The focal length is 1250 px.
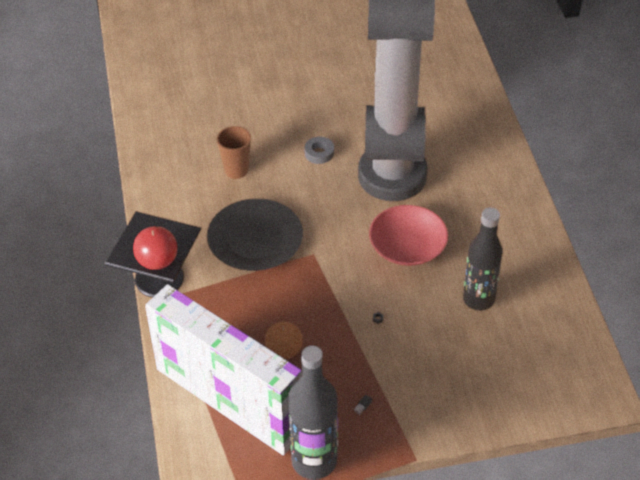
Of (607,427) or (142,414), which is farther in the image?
(142,414)

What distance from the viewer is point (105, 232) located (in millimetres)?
3652

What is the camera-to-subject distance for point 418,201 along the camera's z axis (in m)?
2.464

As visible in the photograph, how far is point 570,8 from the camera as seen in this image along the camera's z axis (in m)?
4.236

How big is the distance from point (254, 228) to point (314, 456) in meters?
0.566

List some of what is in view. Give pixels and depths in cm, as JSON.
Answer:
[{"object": "bottle", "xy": [313, 419], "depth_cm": 192.1}, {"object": "box", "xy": [223, 366], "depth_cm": 202.1}]

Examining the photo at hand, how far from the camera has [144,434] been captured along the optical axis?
3.201 meters

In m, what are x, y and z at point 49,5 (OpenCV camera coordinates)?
(-0.940, -0.815, 4.340)

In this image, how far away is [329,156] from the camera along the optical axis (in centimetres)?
252.8

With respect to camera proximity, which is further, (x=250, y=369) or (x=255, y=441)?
(x=255, y=441)

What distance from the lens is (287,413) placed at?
6.607 feet

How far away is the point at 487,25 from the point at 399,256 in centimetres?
207.4

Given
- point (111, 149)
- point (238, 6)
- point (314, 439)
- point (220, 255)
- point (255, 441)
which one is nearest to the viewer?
point (314, 439)

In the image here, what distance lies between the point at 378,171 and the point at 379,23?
15.13 inches

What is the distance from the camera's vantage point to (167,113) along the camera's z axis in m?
2.634

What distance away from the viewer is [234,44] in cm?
277.8

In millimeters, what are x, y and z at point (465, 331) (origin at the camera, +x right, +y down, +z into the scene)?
(263, 165, 2255)

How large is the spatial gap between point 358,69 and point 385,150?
1.311 feet
